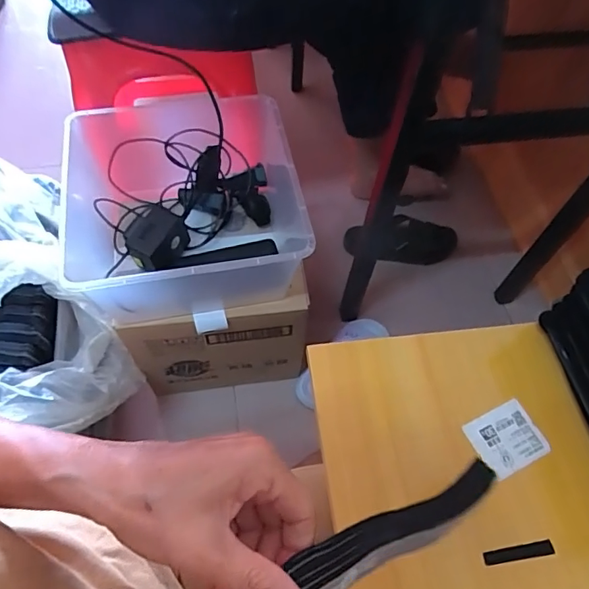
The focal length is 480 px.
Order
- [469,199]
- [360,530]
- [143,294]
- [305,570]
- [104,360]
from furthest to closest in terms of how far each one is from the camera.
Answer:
[469,199], [104,360], [143,294], [360,530], [305,570]

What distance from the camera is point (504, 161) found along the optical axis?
1.061 meters

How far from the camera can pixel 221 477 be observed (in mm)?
220

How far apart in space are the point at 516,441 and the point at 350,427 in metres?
0.139

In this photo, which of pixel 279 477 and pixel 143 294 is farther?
pixel 143 294

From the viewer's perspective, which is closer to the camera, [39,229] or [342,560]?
[342,560]

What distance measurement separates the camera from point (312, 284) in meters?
1.327

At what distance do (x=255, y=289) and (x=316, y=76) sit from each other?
99.6cm

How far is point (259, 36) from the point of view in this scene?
729mm

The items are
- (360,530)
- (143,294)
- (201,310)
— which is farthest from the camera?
(201,310)

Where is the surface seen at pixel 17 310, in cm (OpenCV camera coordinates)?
(-41.3, 2.4, 71.4)

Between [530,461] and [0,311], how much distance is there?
0.703 meters

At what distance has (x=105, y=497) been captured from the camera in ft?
0.690

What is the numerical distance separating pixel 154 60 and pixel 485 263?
0.778m

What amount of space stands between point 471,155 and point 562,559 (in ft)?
3.004

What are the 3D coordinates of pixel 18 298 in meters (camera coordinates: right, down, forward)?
(-0.413, 0.005, 0.716)

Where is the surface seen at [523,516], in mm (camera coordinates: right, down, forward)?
(177, 172, 370)

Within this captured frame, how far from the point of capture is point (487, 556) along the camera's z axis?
14.06 inches

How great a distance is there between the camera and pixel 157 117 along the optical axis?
71.0cm

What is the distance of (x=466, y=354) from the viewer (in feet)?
1.443

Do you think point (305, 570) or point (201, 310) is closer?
point (305, 570)

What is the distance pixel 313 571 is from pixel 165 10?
0.691 m

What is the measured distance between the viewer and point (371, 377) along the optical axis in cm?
42.4
